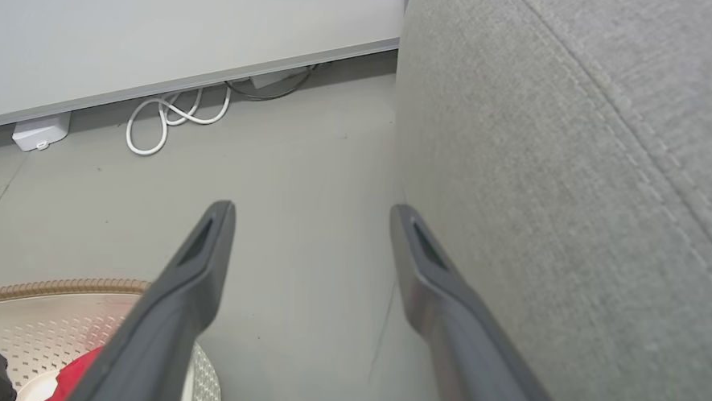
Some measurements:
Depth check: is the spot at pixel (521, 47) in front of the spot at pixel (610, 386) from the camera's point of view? no
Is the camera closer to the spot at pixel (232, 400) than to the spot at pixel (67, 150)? yes
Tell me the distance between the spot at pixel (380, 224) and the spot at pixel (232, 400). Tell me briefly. Roughly 0.267m.
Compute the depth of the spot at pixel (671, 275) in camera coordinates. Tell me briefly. 0.106m, roughly.
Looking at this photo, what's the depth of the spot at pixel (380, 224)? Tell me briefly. Close to 0.517m.
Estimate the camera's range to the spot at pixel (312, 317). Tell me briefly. 0.445m.
